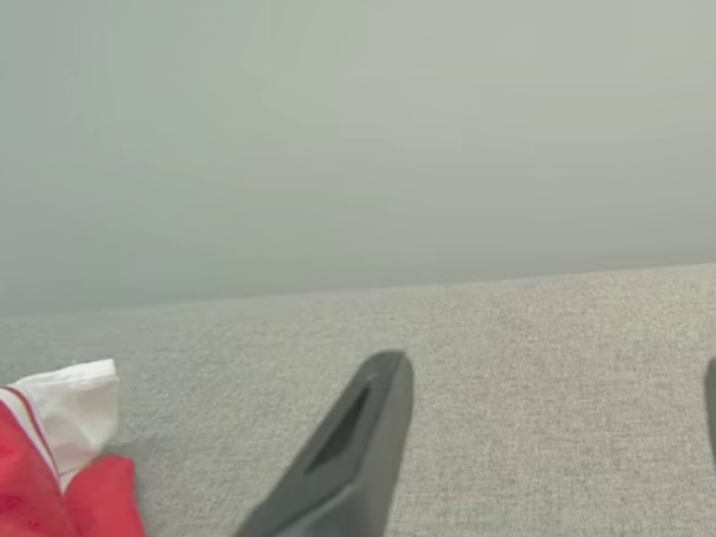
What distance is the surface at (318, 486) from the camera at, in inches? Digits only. 3.2
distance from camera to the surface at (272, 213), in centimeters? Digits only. 71.1
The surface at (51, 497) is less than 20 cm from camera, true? no
